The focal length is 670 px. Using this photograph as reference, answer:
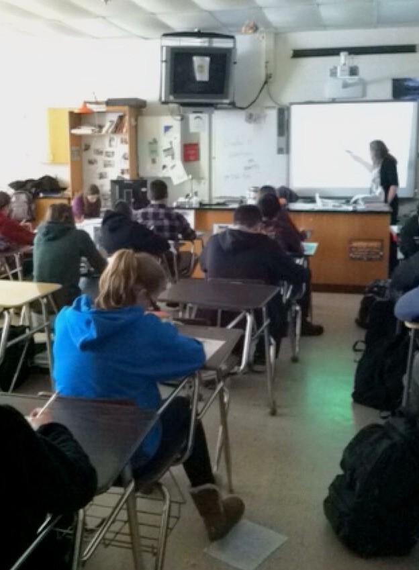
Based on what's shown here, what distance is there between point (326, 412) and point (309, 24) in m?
5.35

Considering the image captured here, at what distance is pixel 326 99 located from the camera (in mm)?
8008

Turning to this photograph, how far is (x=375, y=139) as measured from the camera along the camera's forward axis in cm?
787

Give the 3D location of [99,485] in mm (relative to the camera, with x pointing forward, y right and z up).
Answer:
(1442, -237, -434)

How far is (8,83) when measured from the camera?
348 inches

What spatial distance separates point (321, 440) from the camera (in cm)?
327

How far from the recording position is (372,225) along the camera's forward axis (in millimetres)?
6391

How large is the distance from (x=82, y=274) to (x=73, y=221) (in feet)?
2.04

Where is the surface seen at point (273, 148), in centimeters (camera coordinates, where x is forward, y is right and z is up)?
(824, 79, 169)

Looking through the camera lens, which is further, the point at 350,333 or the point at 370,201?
the point at 370,201

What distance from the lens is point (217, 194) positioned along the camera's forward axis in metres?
8.54

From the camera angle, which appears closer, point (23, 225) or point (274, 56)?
point (23, 225)

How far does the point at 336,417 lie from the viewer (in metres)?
3.56

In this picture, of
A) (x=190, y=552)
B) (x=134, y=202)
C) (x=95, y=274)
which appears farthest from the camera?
(x=134, y=202)

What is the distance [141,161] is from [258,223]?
198 inches

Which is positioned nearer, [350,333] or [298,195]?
[350,333]

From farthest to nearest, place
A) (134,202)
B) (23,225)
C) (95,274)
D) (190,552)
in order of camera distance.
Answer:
1. (134,202)
2. (23,225)
3. (95,274)
4. (190,552)

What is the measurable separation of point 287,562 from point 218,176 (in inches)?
260

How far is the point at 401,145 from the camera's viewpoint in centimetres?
787

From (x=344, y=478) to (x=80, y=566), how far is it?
3.83 feet

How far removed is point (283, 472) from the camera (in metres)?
2.96

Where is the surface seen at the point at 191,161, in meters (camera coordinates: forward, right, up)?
(8.54, -0.23, 1.58)

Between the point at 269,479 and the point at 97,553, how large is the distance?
85cm
